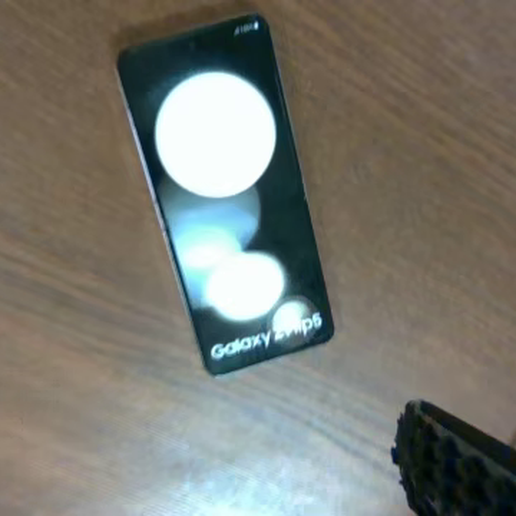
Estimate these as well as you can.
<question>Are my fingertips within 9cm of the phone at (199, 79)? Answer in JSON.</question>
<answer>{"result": false}</answer>
